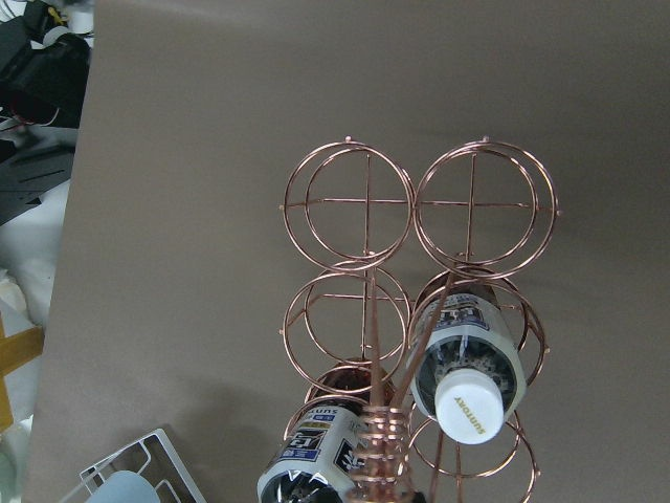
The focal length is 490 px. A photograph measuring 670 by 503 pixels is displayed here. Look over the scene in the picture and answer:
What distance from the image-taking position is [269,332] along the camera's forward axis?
1.877ft

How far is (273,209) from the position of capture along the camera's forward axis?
563 millimetres

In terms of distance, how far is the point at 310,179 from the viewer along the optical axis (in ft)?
1.793

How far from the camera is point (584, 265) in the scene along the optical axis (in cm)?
50.0

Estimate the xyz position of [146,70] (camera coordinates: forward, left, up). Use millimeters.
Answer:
(583, 227, 220)

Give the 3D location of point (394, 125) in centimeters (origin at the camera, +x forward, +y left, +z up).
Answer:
(53.1, -6.4, 14.1)

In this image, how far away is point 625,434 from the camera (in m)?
0.500

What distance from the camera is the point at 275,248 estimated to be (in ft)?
1.854

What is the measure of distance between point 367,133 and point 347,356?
0.251 m

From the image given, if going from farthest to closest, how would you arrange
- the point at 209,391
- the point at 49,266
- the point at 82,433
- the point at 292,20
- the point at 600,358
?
the point at 49,266 → the point at 82,433 → the point at 209,391 → the point at 292,20 → the point at 600,358

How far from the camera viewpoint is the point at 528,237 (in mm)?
496

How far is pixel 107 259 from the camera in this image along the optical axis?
60.9 cm

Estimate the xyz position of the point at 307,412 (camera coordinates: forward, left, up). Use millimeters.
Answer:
(335, 19, -109)

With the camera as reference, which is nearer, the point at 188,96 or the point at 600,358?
the point at 600,358

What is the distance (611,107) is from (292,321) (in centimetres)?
40.2

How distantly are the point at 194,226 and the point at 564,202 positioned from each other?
0.414m

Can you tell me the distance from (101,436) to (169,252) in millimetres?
259

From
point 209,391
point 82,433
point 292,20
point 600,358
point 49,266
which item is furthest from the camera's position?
point 49,266

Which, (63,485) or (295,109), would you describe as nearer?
(295,109)

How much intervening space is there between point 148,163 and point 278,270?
208 millimetres

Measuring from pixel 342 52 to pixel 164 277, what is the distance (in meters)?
0.336

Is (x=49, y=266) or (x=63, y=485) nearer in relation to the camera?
(x=63, y=485)

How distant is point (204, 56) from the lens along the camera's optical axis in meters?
0.569
